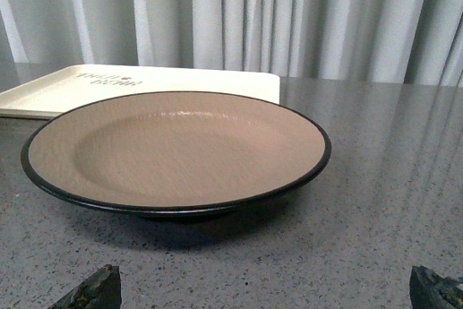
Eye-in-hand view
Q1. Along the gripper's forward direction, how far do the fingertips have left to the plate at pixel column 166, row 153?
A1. 20.6 cm.

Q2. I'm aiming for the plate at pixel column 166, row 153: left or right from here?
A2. Left.

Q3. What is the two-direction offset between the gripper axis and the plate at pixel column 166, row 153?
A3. Left 6.2 cm / down 5.1 cm.

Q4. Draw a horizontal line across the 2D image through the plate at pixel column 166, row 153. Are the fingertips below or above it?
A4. Below.

